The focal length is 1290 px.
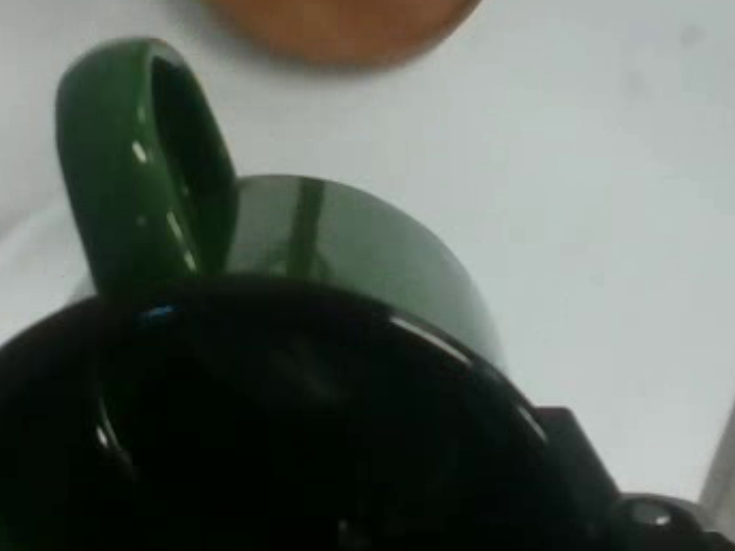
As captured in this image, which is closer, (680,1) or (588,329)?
(588,329)

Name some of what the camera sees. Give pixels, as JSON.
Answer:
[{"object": "looped handle", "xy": [114, 186]}]

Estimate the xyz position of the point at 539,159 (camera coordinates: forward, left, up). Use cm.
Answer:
(56.2, -7.4, 5.1)

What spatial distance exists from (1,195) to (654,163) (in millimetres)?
279

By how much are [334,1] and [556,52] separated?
0.340ft

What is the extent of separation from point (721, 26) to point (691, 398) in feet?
0.598

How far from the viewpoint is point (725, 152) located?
582 mm

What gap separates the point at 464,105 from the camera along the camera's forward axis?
1.852ft

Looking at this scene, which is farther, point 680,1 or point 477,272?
point 680,1

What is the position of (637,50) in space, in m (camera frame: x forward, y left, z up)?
(0.592, -0.122, 0.103)

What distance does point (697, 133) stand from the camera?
1.909 ft

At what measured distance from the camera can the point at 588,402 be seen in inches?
20.65

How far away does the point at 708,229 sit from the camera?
565 mm

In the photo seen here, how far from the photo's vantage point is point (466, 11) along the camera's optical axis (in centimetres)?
57.3

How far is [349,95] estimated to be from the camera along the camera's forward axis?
0.556 metres

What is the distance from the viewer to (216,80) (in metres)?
0.547

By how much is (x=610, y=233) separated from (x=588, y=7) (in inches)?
4.45
